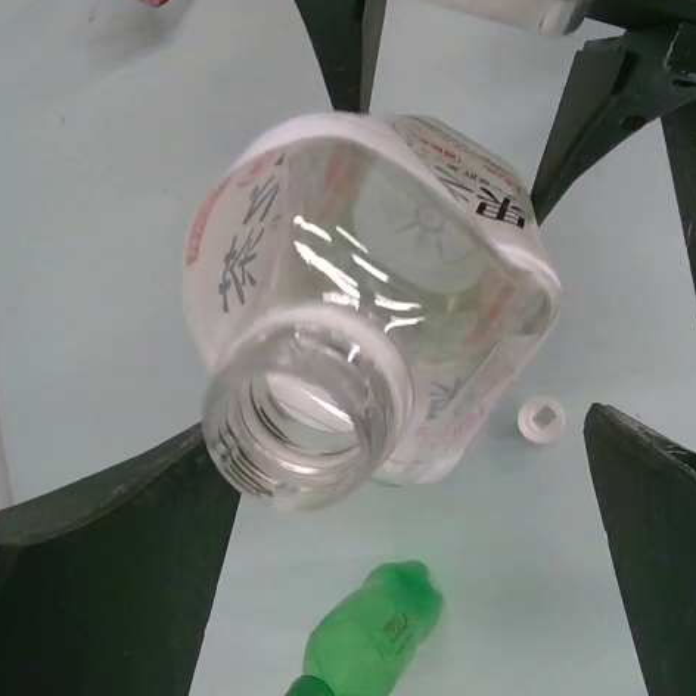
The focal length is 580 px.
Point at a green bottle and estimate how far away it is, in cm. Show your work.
Position in the image: (362, 648)
Edge pixels: (330, 613), (407, 665)
Size in the image = √((407 − 330)² + (665 − 613)²) = 93 px
Actual size ≈ 5.9 cm
Depth = focal length × actual size ÷ size in the image = 580 × 5.9 ÷ 93 = 36.8 cm
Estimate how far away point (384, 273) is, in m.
0.117
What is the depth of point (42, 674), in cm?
7.1
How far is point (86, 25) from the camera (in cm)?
54.8
